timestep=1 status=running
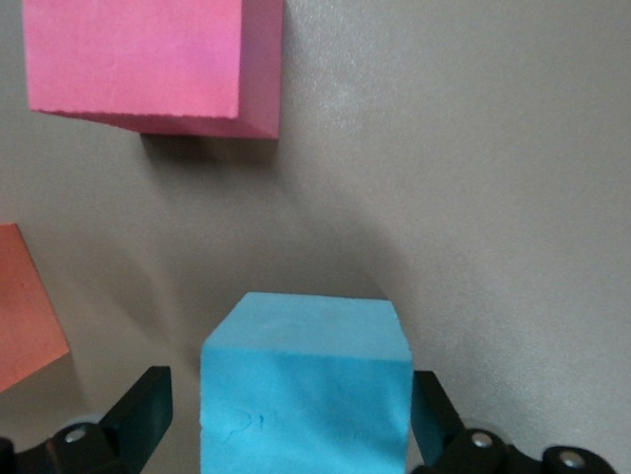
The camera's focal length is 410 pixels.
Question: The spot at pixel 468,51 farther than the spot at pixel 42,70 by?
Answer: ~4.7 cm.

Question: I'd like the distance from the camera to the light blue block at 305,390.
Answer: ~11.7 cm.

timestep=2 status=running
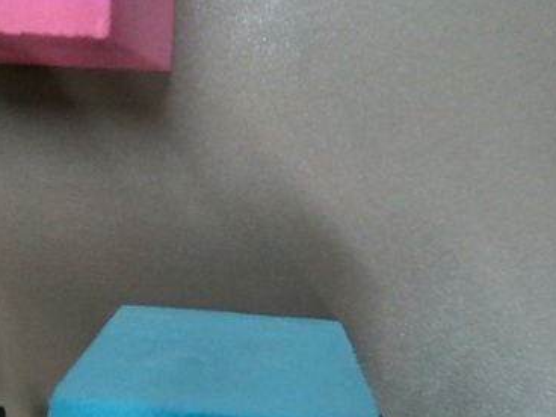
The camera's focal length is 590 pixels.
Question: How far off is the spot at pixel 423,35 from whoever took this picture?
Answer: ~15.3 cm.

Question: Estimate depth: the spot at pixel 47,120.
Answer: ~15.3 cm.

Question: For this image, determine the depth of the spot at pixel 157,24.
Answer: ~13.0 cm.

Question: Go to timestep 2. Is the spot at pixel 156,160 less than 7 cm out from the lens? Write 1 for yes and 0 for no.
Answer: 0

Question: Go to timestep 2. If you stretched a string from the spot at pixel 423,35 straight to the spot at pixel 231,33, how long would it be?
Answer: ~4.9 cm.

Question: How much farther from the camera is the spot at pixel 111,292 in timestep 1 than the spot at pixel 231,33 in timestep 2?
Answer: 2.9 cm.

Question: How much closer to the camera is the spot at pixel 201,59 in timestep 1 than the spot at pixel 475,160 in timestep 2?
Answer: 5.2 cm.

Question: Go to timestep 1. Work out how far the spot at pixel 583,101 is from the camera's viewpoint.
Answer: ~15.5 cm.

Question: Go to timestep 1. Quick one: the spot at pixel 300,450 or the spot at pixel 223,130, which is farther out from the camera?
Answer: The spot at pixel 223,130.

